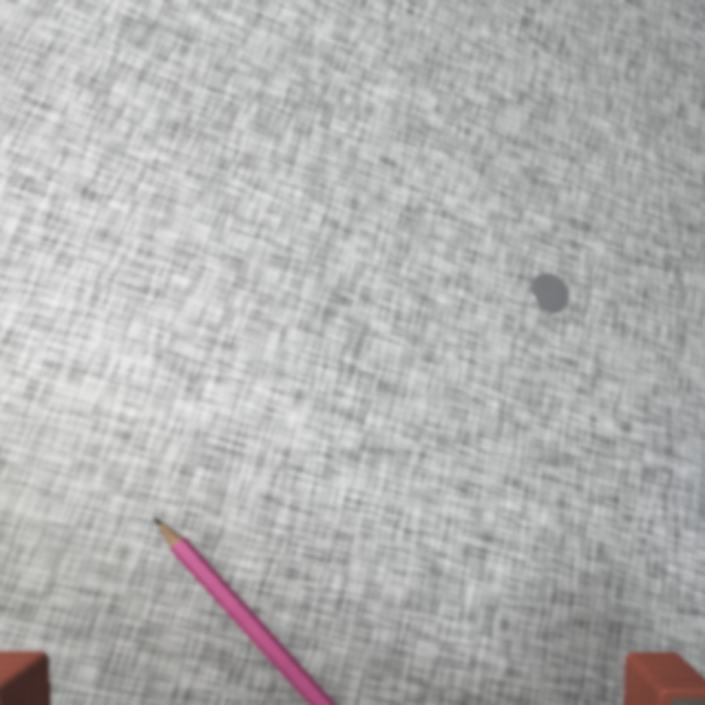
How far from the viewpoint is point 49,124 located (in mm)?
275

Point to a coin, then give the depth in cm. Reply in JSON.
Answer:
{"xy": [549, 292], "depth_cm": 29.2}

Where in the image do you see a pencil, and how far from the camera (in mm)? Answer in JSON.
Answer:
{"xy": [272, 650], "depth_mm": 210}

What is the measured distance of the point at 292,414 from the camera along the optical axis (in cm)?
25.0

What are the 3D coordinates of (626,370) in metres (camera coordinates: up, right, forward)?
(-0.009, 0.132, 0.288)

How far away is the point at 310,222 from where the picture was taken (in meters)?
0.283

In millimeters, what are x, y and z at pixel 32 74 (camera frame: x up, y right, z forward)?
(110, -129, 281)

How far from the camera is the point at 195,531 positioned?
0.227 meters

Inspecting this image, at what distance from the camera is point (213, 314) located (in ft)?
0.849

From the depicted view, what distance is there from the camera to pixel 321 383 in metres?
0.257

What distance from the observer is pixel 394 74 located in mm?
321

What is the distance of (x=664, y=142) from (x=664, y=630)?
25.7 centimetres

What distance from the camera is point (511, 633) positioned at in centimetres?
23.3
